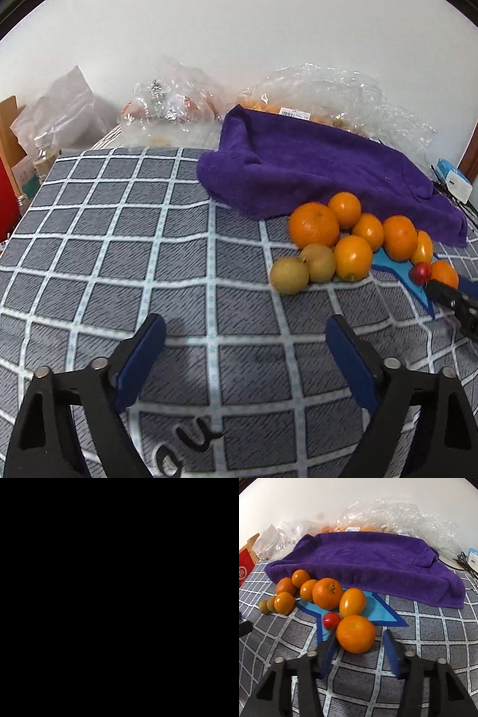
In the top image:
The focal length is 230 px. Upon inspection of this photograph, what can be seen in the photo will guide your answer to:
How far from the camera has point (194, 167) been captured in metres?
0.23

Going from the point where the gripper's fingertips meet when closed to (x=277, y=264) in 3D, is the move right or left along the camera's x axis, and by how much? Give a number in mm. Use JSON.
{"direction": "right", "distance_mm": 20}

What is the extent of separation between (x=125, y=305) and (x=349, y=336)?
12.4cm

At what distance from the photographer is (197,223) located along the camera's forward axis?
17.7 cm

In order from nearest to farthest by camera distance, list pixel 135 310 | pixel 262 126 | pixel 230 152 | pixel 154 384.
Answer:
pixel 154 384 < pixel 135 310 < pixel 230 152 < pixel 262 126

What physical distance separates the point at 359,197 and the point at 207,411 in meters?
0.21

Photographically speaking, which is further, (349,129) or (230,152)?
(349,129)

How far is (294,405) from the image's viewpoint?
91 millimetres

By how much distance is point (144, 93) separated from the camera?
27.5 cm

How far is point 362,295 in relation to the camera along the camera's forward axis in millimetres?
148

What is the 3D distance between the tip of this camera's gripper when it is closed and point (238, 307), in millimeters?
6

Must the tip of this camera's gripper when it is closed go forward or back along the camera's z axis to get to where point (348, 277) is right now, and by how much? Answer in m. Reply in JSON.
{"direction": "forward", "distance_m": 0.020}

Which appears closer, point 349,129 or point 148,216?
point 148,216

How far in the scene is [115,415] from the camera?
0.04 meters

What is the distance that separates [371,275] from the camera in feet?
0.52

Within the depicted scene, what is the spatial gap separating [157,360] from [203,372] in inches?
1.02

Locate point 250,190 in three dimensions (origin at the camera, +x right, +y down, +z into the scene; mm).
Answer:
(8, -37, 171)

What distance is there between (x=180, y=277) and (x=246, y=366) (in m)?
0.07

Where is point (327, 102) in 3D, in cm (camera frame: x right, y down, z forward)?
(18.0, -29.2, 38.6)

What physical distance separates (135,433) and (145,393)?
0.079 feet

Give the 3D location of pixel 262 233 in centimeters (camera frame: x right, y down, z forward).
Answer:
(1.9, -0.4, 18.1)

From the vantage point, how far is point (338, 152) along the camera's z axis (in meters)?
0.33

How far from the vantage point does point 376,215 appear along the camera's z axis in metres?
0.20

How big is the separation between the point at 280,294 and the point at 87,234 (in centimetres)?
15.9

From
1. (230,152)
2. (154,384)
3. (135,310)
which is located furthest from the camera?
(230,152)

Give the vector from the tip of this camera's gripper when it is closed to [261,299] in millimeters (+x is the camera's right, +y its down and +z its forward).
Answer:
(10, -6, 10)

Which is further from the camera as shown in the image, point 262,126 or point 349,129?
point 349,129
